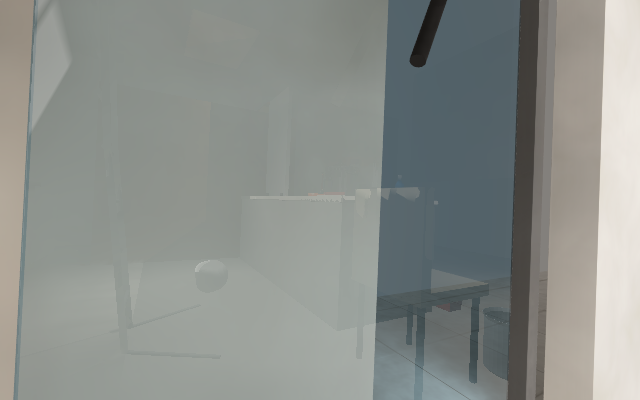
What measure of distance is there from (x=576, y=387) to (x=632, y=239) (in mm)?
639

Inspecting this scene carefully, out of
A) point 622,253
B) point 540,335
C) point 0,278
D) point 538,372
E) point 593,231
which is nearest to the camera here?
point 0,278

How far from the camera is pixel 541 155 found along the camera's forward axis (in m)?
0.80

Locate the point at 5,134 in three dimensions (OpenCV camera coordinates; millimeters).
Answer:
(-328, -68, 307)

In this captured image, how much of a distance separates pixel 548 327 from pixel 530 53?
102.3 cm

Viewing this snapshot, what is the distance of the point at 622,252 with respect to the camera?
1.15 m

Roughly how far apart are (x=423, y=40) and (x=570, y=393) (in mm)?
1397

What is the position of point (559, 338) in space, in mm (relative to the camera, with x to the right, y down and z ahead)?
(917, 530, 1126)

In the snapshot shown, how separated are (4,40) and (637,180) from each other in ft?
6.21

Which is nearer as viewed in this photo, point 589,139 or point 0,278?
point 0,278

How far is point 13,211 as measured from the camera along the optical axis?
1.018ft

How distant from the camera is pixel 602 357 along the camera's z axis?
106.9cm

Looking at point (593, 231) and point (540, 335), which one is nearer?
point (593, 231)

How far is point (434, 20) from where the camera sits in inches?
16.83

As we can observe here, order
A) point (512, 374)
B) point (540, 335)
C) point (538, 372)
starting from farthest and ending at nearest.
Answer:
point (540, 335) → point (538, 372) → point (512, 374)

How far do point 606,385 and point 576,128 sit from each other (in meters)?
0.96

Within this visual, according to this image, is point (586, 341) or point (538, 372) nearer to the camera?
point (586, 341)

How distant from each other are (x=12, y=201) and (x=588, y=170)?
59.53 inches

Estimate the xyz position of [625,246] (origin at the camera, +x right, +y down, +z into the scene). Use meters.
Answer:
(1.214, 0.185, 1.168)

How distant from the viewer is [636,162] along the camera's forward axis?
121.7cm

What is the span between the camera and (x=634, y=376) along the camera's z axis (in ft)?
4.05

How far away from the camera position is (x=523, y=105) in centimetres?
81.2

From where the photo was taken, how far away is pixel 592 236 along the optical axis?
1.05 m
